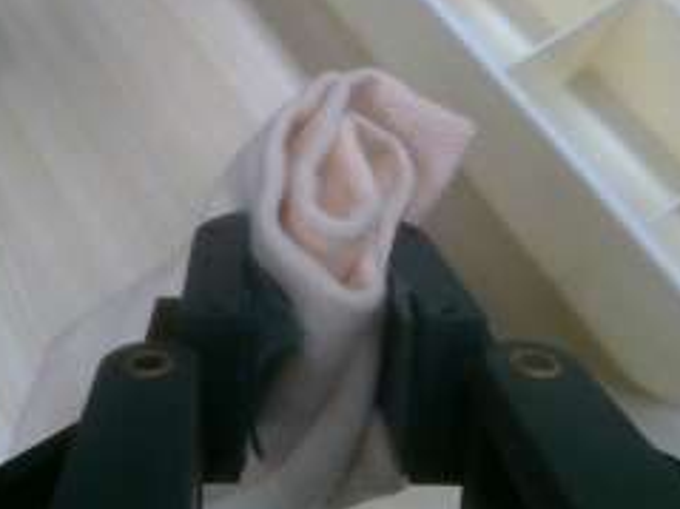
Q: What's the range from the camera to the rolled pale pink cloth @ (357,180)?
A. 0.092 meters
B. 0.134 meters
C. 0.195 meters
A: A. 0.092 meters
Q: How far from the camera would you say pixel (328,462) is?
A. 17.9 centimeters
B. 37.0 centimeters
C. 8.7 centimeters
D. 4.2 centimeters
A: C. 8.7 centimeters
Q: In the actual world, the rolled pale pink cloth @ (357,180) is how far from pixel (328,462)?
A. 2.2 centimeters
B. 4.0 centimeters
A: B. 4.0 centimeters
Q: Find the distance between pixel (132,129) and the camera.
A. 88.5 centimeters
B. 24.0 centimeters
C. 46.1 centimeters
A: B. 24.0 centimeters
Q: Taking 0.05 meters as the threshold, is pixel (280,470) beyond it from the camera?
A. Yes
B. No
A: A. Yes
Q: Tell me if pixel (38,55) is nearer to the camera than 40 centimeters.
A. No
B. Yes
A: B. Yes
